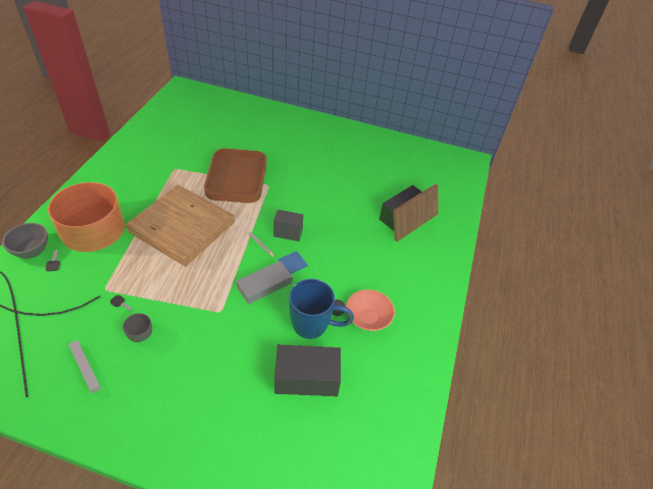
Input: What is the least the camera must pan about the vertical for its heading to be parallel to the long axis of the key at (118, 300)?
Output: ~61°
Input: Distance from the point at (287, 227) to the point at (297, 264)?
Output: ~0.084 m
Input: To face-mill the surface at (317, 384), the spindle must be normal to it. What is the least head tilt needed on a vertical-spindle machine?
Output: ~88°
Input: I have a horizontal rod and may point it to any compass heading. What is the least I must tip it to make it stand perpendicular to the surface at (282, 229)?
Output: ~0°
